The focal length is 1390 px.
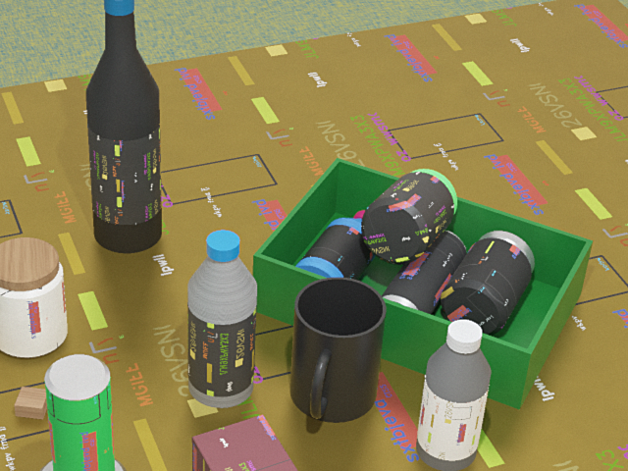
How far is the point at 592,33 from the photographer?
77.41 inches

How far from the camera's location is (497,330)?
142.9 cm

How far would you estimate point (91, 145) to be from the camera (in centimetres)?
146.3

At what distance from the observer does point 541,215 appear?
162.6 cm

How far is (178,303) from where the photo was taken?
1.471 meters

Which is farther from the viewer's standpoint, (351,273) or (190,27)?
(190,27)

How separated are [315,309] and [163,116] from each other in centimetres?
48.6

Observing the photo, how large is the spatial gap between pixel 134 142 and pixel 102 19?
237.7 cm

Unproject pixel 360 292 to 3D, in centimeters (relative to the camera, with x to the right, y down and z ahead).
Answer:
(4.5, 5.5, 134.6)

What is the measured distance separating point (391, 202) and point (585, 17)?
2.399 ft

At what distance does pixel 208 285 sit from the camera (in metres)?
1.274

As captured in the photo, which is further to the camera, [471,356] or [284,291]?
[284,291]

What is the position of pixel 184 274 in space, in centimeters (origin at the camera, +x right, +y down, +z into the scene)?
(-14.0, 4.2, 150.9)

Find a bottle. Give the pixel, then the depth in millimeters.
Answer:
(453, 399), 1247 millimeters

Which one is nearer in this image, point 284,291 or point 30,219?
point 284,291

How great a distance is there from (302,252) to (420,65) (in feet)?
1.452

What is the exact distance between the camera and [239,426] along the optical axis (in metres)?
1.233

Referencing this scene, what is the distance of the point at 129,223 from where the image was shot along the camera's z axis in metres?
1.505

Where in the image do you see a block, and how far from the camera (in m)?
(31, 402), 1.325 m
